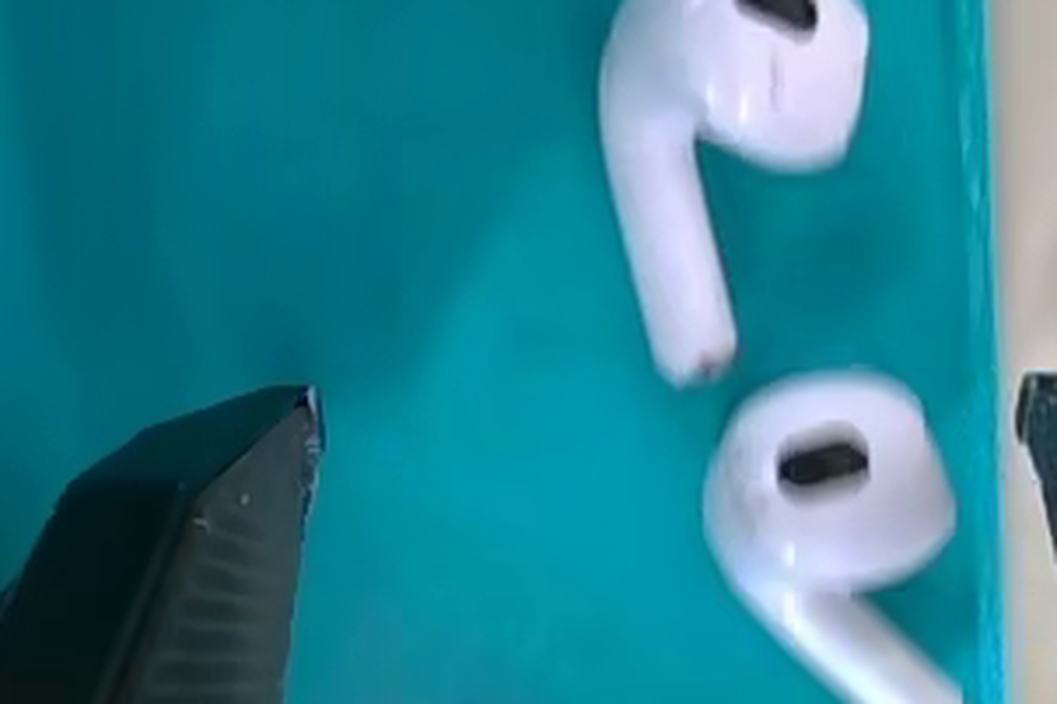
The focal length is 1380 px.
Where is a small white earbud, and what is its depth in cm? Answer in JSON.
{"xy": [824, 488], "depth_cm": 10.5}
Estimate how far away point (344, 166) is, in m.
0.104
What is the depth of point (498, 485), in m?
0.110
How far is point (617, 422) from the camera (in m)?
0.109
